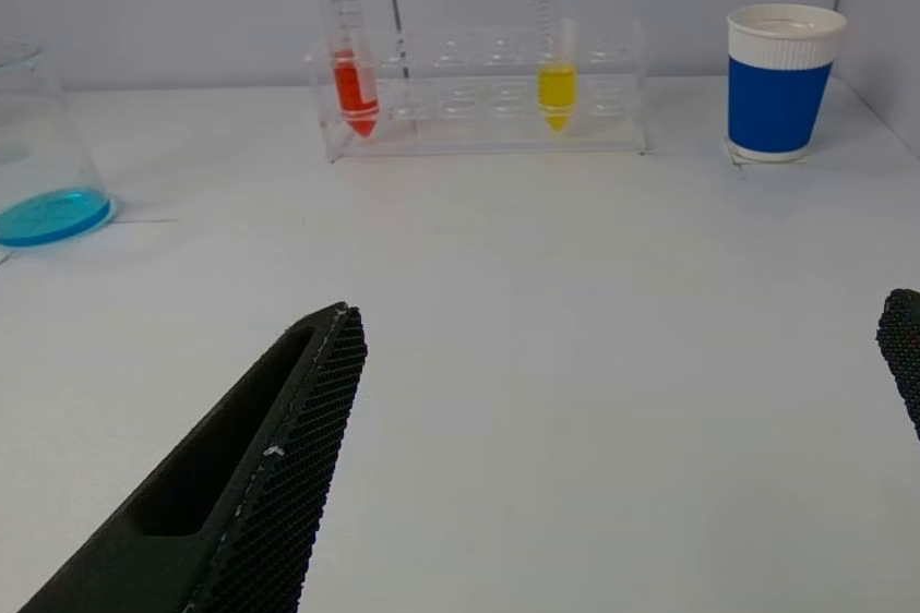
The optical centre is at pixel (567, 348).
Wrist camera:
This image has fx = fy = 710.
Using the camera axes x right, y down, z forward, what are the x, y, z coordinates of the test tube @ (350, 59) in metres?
(-0.152, -0.203, 0.497)

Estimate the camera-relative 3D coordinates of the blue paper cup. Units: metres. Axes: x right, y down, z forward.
(0.135, -0.196, 0.442)

